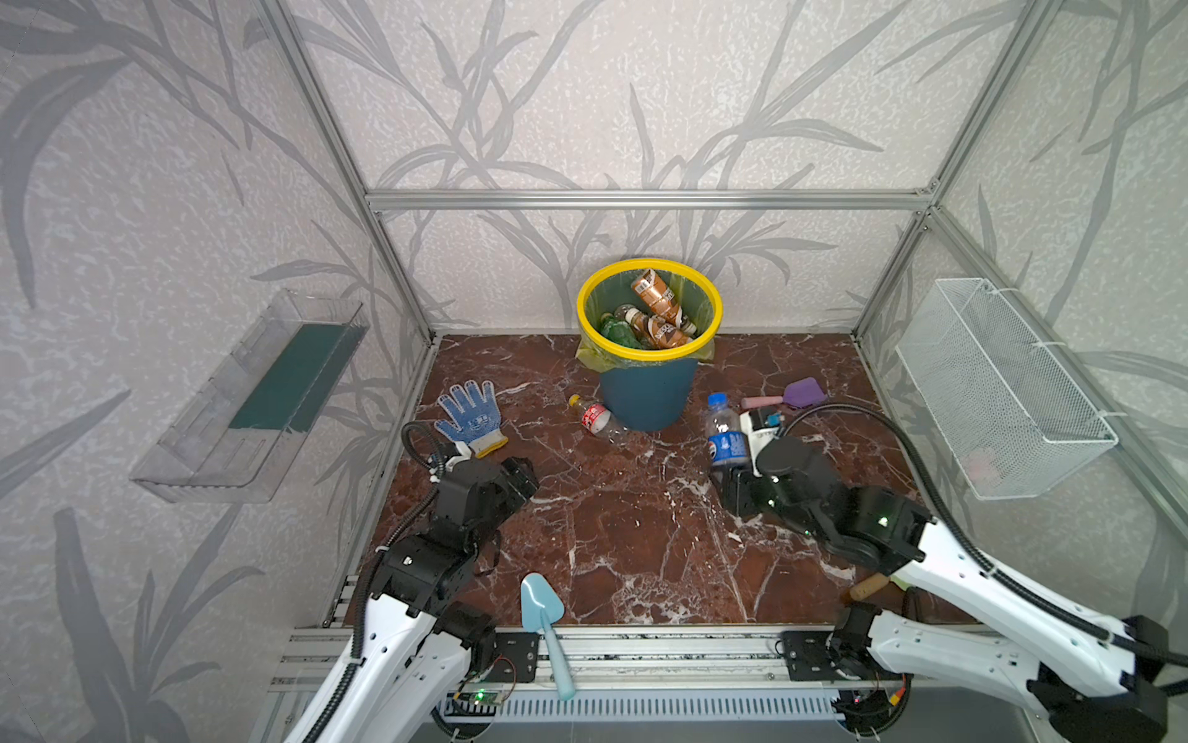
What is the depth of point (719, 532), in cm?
89.2
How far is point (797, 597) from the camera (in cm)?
81.7
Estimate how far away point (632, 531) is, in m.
0.895
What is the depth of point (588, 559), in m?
0.859
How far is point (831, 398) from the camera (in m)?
1.101
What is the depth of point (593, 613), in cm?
79.7
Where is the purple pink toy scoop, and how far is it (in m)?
(803, 392), 1.106 m
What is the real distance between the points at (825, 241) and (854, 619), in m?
0.805
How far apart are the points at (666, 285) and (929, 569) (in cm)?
66.1
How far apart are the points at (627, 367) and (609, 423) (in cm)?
28.0
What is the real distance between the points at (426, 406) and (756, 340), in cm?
86.0
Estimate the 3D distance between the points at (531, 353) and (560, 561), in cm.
55.2
